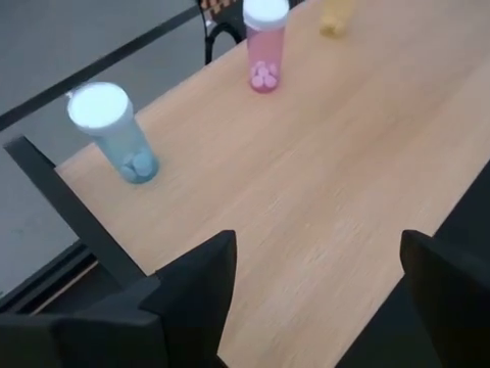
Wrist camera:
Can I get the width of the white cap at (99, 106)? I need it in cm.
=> 2.6 cm
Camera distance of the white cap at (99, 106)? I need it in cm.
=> 15.0 cm
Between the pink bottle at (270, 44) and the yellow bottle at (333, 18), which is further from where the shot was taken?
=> The yellow bottle
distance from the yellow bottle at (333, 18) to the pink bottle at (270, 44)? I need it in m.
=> 0.084 m
